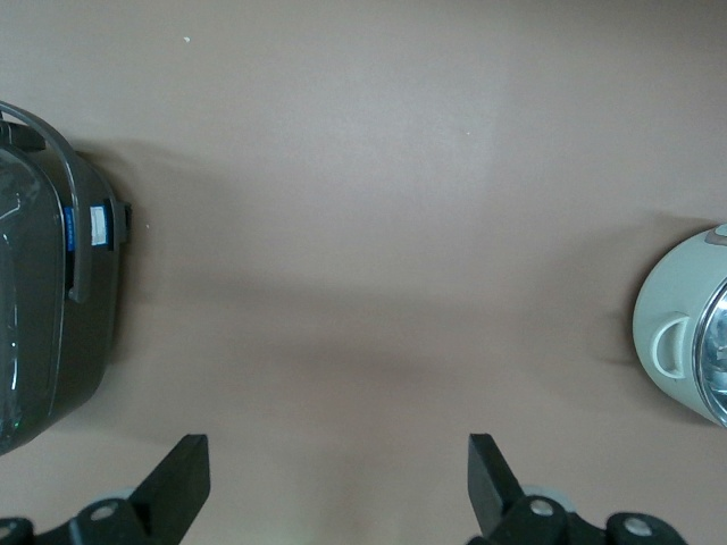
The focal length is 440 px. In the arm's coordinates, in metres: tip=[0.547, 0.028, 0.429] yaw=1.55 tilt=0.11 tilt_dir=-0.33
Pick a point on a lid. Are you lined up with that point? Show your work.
Lid: at (31, 227)
Going straight down, the gripper lands at: (370, 260)
Error right in the picture ≈ -0.327 m
Error up in the picture ≈ 0.064 m
Picture right, in the arm's axes = (cos(yaw), sin(yaw)) = (cos(1.55), sin(1.55)) = (0.021, 1.000)
Picture up, in the arm's axes = (-sin(yaw), cos(yaw)) = (-1.000, 0.021)
Move = error right * picture right + error up * picture up = -0.327 * (0.021, 1.000) + 0.064 * (-1.000, 0.021) = (-0.071, -0.326) m
Goal = tip + move = (0.547, 0.028) + (-0.071, -0.326) = (0.476, -0.298) m
Length of the move = sqrt((-0.071)^2 + (-0.326)^2) = 0.334 m
Lined up (within 0.02 m)? 0.334 >= 0.02, so no
